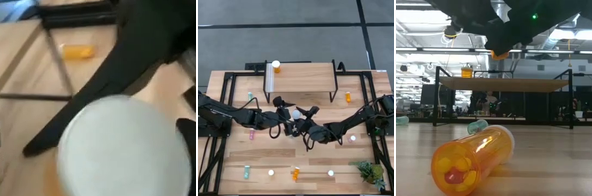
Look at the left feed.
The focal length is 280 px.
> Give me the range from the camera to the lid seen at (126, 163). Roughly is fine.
0.09 meters
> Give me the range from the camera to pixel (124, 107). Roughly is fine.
0.10 meters
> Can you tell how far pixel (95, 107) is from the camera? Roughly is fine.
0.10 meters
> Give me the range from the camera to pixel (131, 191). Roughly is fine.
0.09 meters
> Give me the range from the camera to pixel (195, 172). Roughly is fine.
0.10 meters
